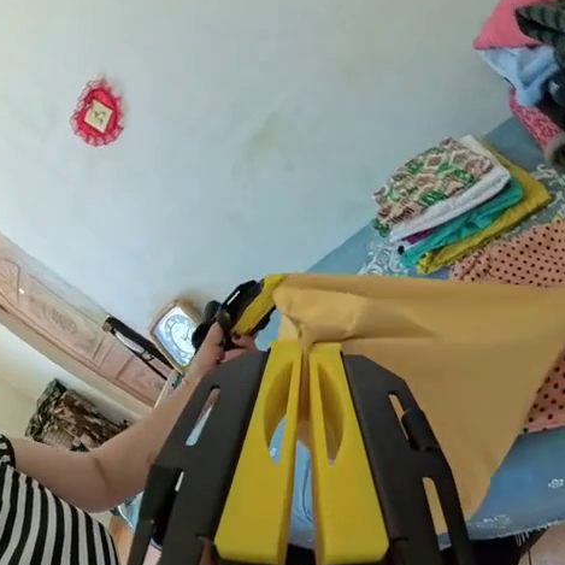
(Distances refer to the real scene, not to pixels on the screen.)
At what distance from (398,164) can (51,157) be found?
158.7cm

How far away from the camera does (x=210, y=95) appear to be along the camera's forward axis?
121.2 centimetres

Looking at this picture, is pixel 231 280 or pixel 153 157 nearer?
pixel 153 157

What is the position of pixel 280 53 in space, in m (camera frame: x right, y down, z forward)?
(-0.019, -0.826, 1.088)

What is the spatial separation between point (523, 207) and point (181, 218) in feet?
4.395

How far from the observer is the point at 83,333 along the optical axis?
7.447 feet

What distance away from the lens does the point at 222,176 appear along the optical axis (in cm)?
139.1

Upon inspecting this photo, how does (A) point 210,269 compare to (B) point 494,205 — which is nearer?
(B) point 494,205

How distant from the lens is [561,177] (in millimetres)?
636

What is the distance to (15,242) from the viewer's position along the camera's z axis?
177.3 cm

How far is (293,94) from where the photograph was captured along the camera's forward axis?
1.165 m

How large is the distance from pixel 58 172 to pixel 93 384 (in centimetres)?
184.4

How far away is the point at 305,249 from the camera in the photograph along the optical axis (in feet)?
4.961

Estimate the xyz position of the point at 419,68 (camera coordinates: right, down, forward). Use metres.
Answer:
(0.458, -0.773, 1.019)

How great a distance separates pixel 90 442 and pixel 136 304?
1.476 meters

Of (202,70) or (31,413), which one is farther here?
(31,413)

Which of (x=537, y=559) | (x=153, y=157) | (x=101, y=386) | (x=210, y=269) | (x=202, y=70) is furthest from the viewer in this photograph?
(x=101, y=386)

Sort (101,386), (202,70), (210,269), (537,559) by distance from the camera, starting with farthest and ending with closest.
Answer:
(101,386) > (210,269) > (202,70) > (537,559)

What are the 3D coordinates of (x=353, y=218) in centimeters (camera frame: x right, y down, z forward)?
(29.1, -27.1, 139.1)

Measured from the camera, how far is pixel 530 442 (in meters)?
0.372

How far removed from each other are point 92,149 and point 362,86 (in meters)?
1.173

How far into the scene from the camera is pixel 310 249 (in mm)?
1508

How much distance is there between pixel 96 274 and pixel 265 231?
1.056 m
